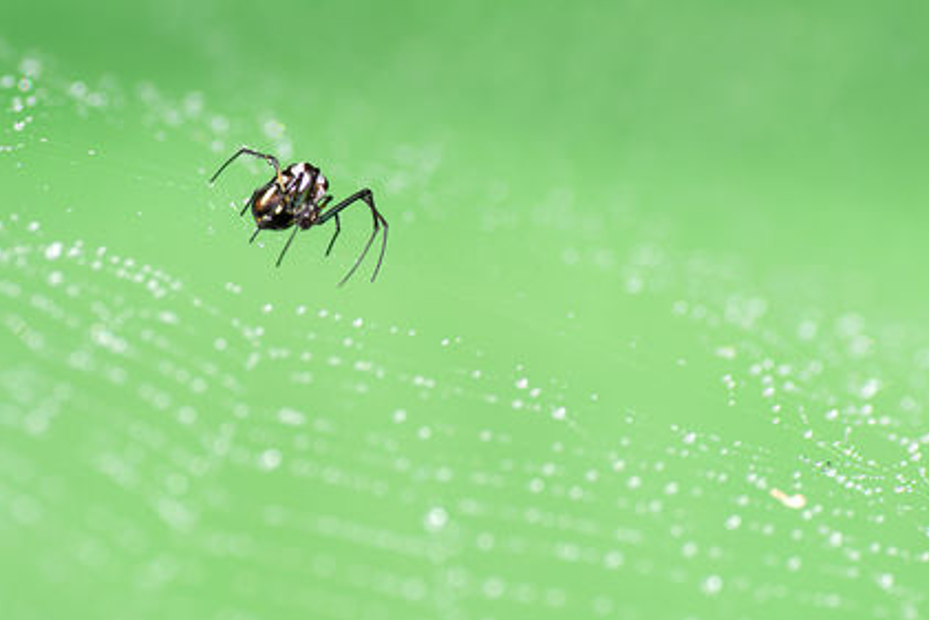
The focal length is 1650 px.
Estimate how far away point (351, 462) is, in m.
0.100
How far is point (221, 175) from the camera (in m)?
0.118
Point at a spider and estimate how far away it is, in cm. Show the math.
Location: (303, 206)
Endpoints: (221, 166), (387, 246)
Apparent size = √((387 - 221)² + (246 - 166)²) = 184 px
True size ≈ 1.3 cm
Depth = focal length · true size / apparent size = 1650 · 1.3 / 184 = 11.7 cm
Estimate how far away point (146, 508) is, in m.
0.094
